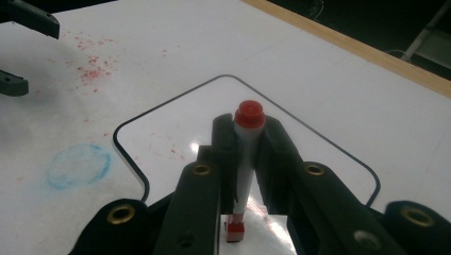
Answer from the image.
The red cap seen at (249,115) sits 8.6 cm from the camera.
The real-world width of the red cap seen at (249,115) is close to 1.0 cm.
